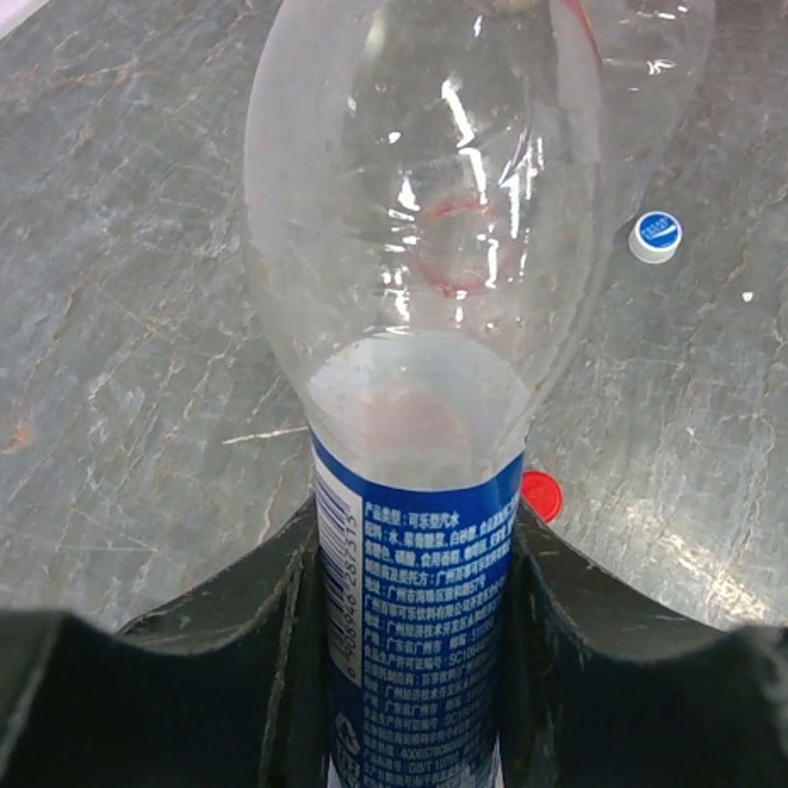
Query: Suppose the gripper picks items starting from the bottom of the frame and working up. Which of the white cap at (656, 236) or the red cap at (542, 491) does it pick first?
Result: the red cap
Query: To push the red cap at (542, 491) off the nearer of the photo's left and right edges, which side of it do I poke, left or right?
Result: left
Query: If someone accidentally deleted half the image and the red cap at (542, 491) survived, which half went, left or right?
Result: left
